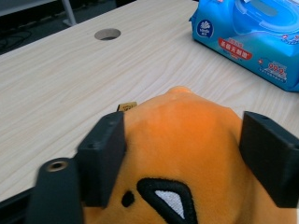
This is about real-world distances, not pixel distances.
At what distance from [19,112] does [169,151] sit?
0.786 ft

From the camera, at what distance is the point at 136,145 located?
0.098m

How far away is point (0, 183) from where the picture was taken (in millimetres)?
200

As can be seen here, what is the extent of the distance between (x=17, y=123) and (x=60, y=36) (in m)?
0.209

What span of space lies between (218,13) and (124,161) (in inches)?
11.20

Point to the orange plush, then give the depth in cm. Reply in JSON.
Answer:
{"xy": [187, 140], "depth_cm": 9.6}

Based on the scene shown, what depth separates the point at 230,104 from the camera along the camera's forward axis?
0.815 feet

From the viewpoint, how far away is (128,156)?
96mm

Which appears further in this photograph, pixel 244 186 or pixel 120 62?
pixel 120 62

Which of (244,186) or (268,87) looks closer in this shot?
(244,186)

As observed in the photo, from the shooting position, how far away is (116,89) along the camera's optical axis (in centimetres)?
28.0

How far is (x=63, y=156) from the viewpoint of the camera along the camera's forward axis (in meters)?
0.215

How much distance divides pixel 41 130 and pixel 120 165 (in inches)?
7.27

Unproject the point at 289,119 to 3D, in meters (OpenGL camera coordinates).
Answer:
(0.165, -0.008, -0.226)

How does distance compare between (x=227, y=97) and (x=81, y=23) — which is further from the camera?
(x=81, y=23)

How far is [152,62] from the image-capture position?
318 millimetres

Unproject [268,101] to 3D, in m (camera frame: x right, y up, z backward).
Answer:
(0.152, 0.014, -0.247)

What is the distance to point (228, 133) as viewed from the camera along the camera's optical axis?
0.106m
